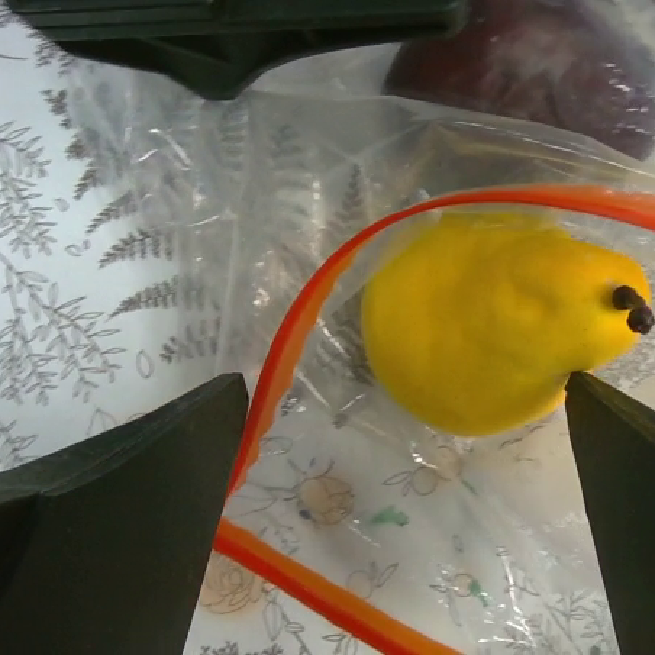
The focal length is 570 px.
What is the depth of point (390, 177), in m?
0.212
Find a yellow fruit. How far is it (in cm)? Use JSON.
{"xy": [489, 322], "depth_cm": 16.2}
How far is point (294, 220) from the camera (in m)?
0.206
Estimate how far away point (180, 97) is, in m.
0.204
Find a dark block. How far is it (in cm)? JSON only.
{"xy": [235, 3], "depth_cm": 11.9}
